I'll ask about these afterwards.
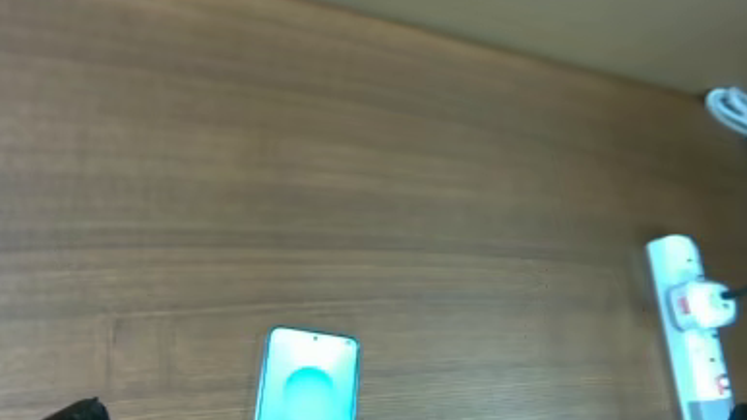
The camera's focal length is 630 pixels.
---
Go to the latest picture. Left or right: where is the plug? Right.
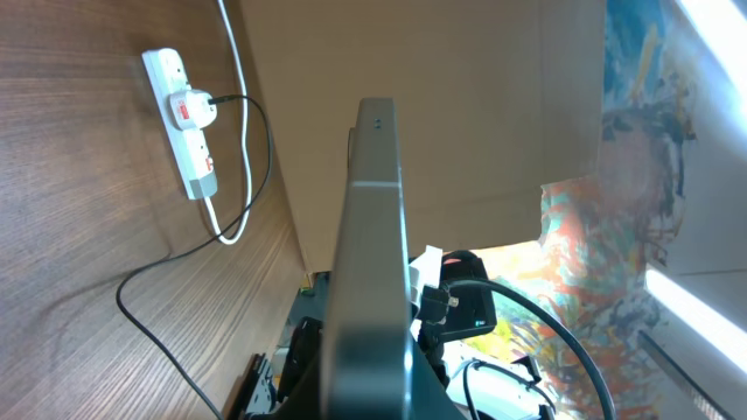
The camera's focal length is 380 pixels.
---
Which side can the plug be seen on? Left.
